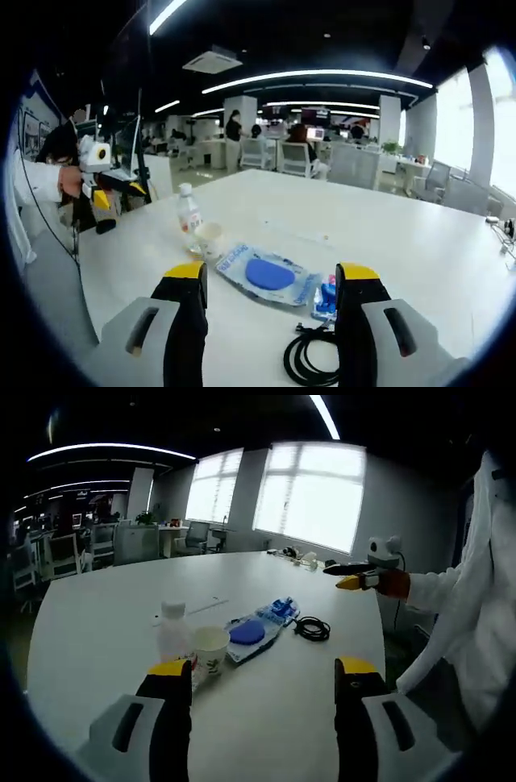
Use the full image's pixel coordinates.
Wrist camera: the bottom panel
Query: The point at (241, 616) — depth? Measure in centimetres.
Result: Looks like 52 centimetres.
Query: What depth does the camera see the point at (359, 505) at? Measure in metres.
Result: Approximately 1.93 metres.
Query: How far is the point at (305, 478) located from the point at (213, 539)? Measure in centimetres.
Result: Around 203 centimetres.
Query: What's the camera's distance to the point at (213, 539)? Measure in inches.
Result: I'd estimate 124 inches.
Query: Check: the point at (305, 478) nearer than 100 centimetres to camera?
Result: No.
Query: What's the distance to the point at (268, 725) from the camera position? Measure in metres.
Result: The point at (268, 725) sits about 0.21 metres away.
